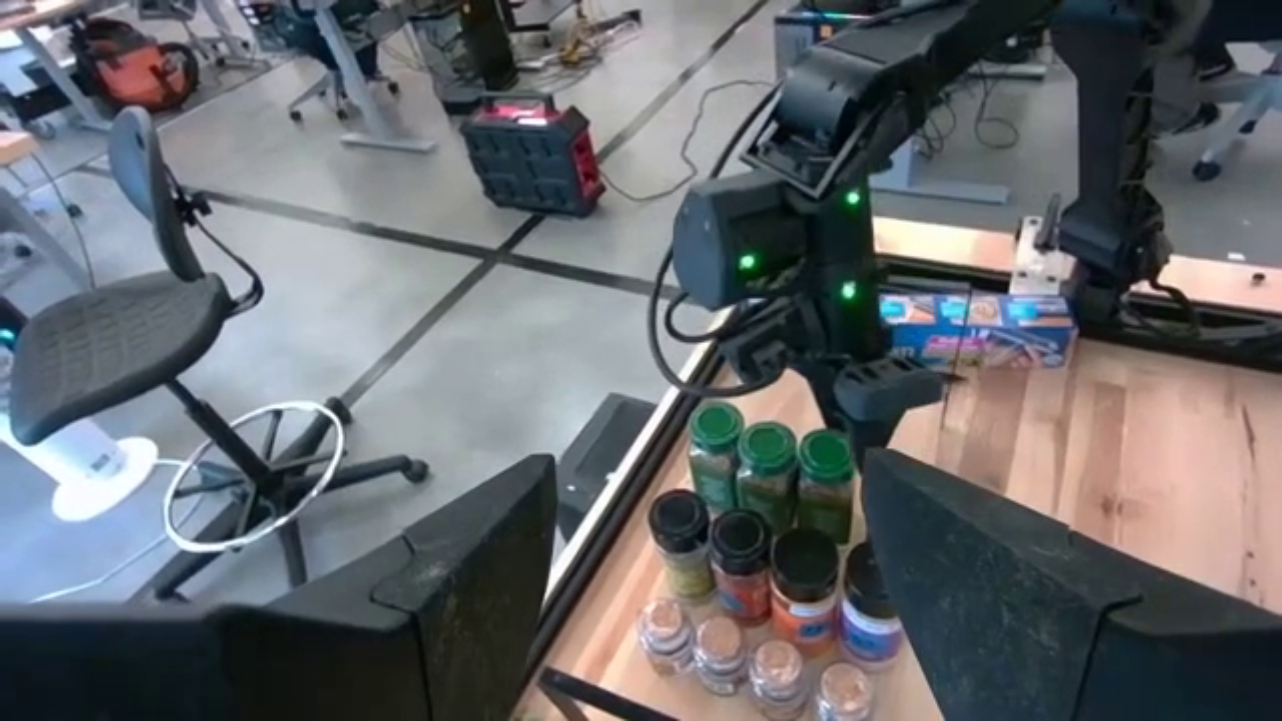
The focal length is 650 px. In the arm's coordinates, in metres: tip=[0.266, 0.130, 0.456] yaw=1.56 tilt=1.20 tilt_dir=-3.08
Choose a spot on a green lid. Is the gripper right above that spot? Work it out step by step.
Green lid: at (718, 419)
Where the gripper would land: below the picture
Gap right in the picture: about -0.005 m
Gap up in the picture: about 0.290 m
Picture right, in the arm's axes = (cos(yaw), sin(yaw)) = (cos(1.56), sin(1.56)) = (0.011, 1.000)
Picture up, in the arm's axes = (-sin(yaw), cos(yaw)) = (-1.000, 0.011)
Move = gap right * picture right + gap up * picture up = -0.005 * (0.011, 1.000) + 0.290 * (-1.000, 0.011) = (-0.290, -0.002) m
Target = tip + move = (0.266, 0.130) + (-0.290, -0.002) = (-0.024, 0.128) m
Distance to move = sqrt((-0.290)^2 + (-0.002)^2) = 0.290 m
Lined up (within 0.02 m)? 0.290 >= 0.02, so no
